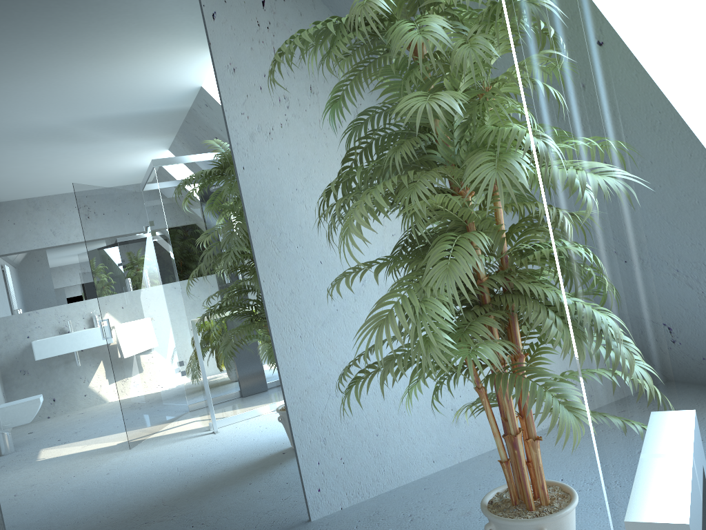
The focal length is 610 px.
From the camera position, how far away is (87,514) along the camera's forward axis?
7.52ft

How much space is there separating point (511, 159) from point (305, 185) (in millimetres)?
1440

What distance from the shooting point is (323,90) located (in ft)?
9.17

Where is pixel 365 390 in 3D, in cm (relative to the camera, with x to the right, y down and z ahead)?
(6, 57, 277)

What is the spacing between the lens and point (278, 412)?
8.58 ft

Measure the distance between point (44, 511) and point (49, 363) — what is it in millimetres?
534

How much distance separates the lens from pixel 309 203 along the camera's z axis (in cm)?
273

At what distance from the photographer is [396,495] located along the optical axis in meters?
2.71

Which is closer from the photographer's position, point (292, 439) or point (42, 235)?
point (42, 235)

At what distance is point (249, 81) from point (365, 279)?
3.33 ft

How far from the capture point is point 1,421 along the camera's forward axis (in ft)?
7.22

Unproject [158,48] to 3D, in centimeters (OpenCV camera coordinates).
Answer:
(-80, -89, 252)

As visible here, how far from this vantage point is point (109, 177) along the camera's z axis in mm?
2410

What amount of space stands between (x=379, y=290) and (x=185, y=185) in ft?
3.21

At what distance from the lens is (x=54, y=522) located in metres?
2.25

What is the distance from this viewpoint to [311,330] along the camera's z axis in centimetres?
269

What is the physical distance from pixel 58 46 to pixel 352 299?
1.57 m

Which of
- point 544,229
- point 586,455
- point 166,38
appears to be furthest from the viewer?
point 586,455

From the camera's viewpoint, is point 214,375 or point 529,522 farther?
point 214,375

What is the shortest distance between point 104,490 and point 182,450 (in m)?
0.31

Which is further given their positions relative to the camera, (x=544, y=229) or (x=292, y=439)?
(x=292, y=439)

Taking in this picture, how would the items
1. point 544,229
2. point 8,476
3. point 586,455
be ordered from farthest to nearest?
point 586,455, point 8,476, point 544,229

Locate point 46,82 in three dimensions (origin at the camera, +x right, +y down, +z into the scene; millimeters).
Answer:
(-1175, -699, 2344)
